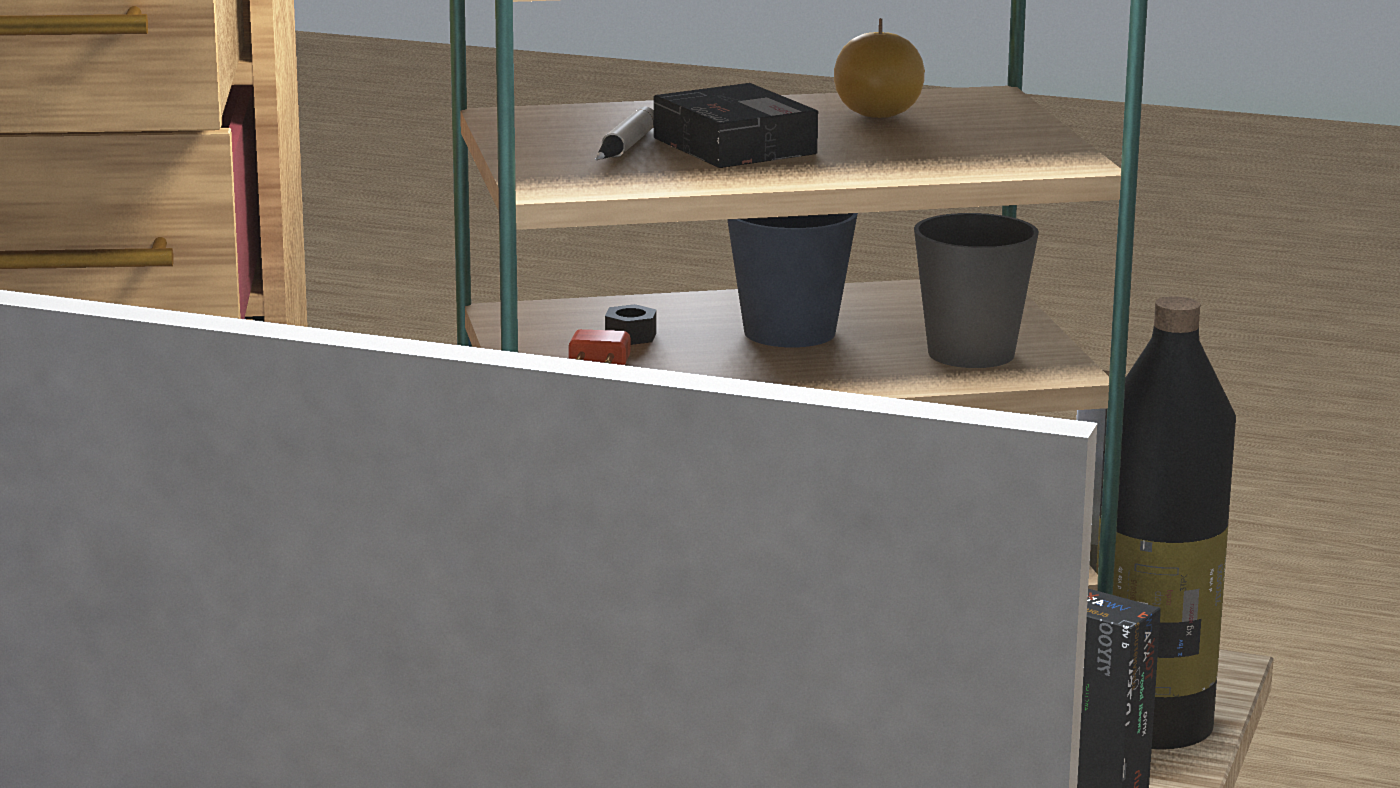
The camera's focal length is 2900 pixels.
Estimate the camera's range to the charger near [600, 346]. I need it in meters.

roughly 1.87 m

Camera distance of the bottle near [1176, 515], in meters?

roughly 1.95 m

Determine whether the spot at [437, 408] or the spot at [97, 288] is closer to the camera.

the spot at [437, 408]

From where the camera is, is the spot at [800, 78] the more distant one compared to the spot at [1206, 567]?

yes

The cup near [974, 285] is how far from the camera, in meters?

roughly 1.85 m

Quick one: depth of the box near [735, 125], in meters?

roughly 1.81 m

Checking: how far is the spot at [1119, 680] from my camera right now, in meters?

roughly 1.80 m

